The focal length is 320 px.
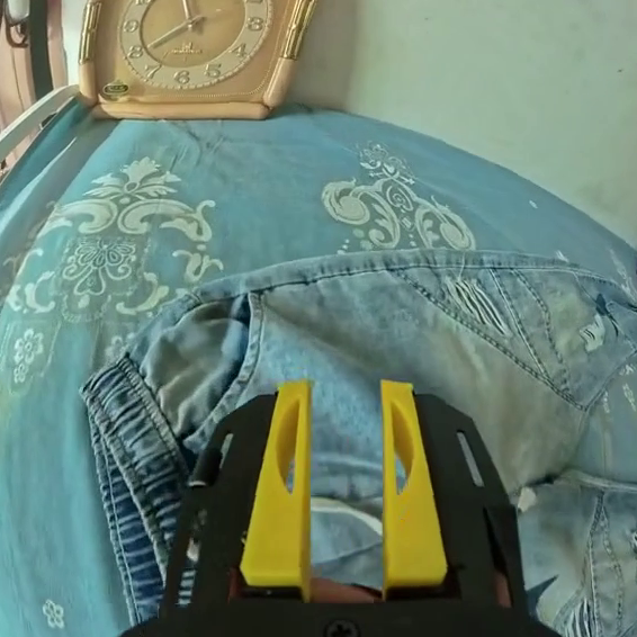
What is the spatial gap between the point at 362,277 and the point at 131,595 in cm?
39.0

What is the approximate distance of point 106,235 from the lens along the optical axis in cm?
35.9

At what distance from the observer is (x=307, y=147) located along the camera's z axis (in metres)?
0.542

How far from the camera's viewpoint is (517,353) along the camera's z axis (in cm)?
38.1

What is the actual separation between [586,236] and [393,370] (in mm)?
877

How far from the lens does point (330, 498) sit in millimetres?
234

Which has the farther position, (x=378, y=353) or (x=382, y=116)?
(x=382, y=116)

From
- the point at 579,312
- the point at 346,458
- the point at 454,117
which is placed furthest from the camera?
the point at 454,117

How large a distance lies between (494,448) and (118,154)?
70.2cm

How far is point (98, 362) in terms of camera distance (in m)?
0.269

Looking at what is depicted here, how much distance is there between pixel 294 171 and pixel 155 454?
1.473 ft

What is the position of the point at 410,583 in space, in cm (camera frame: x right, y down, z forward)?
(1.9, 5.5, 4.8)

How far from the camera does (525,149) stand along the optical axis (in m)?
0.701

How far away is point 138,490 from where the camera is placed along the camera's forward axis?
0.190 metres

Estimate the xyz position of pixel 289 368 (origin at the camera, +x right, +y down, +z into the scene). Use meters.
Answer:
(-0.025, 0.042, 0.269)

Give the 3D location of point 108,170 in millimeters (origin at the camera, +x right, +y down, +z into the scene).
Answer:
(-334, -255, 428)

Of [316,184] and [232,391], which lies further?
[316,184]

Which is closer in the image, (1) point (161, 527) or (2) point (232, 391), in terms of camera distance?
(1) point (161, 527)

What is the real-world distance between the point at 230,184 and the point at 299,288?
0.765ft

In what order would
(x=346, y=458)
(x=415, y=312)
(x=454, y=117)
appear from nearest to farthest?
(x=346, y=458)
(x=415, y=312)
(x=454, y=117)

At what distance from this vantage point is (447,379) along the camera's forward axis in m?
0.324

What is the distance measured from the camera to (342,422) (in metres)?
0.271

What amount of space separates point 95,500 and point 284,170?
1.635 feet
